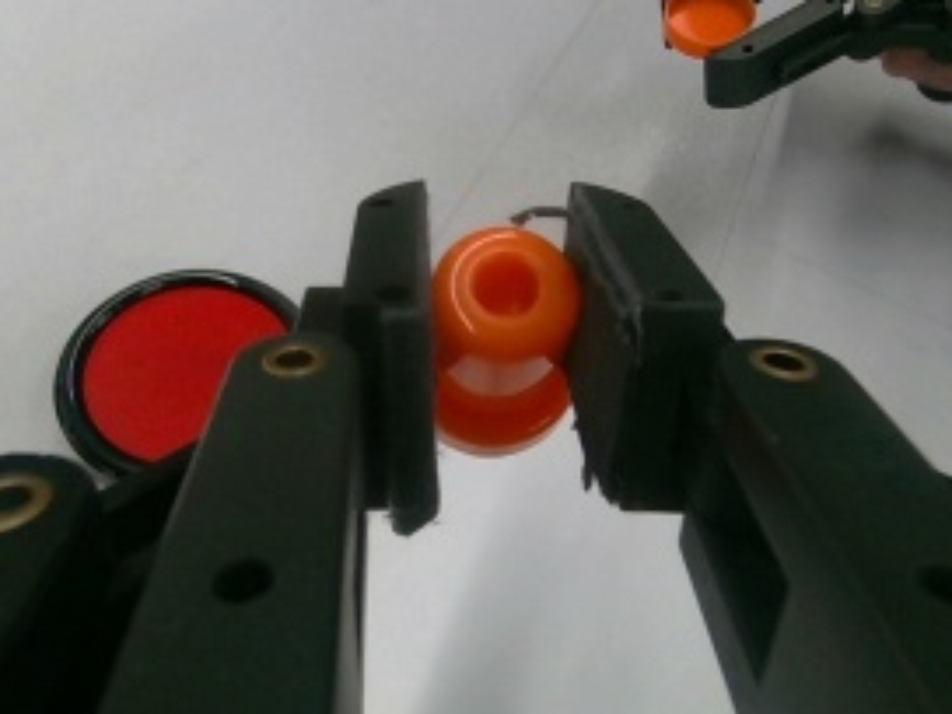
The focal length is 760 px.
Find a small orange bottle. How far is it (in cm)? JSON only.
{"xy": [502, 274], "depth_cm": 10.1}
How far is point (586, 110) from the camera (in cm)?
31.1
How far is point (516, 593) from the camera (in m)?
0.191
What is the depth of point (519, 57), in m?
0.326
